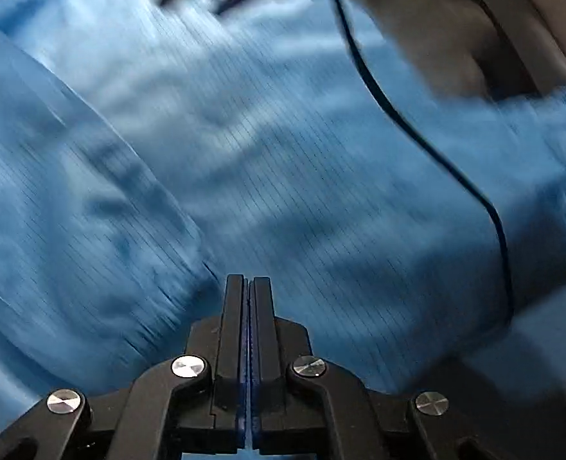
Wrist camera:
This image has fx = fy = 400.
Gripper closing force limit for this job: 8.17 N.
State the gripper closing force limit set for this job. The gripper closing force limit is 8.17 N.
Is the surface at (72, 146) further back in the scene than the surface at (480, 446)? Yes.
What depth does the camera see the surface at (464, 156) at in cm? 24.9 centimeters.
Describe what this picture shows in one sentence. A dark two-fingered gripper with shiny round screws points at rumpled blue fabric, with a thin black cable curving down the right side.
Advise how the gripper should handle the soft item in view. Pinch a single fold gently and lift slowly so the fabric doesn't snag or stretch.
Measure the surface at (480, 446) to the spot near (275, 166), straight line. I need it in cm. 21.0 centimeters.
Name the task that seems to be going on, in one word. Folding
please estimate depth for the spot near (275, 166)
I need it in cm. 24.8 centimeters.
